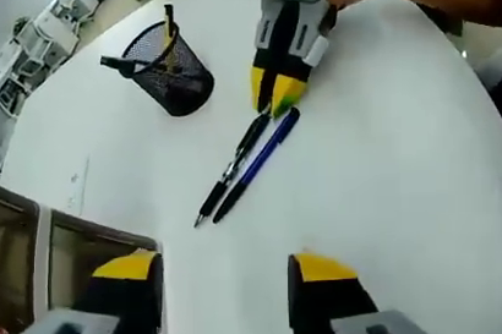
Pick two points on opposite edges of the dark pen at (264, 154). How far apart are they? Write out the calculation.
True span: about 14.2 cm
Opposite edges: (215, 223), (297, 110)
Span in the image = sqrt((297 - 215)^2 + (223 - 110)^2) = 140 px
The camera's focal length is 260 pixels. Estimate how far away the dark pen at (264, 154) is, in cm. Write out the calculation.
Distance = focal length * true span / span in the image = 260 * 14.2 / 140 = 26.4 cm
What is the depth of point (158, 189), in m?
0.30
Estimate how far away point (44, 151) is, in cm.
51.6
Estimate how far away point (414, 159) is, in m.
0.19
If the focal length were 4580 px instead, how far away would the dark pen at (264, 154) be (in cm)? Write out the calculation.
Distance = focal length * true span / span in the image = 4580 * 14.2 / 140 = 464.5 cm
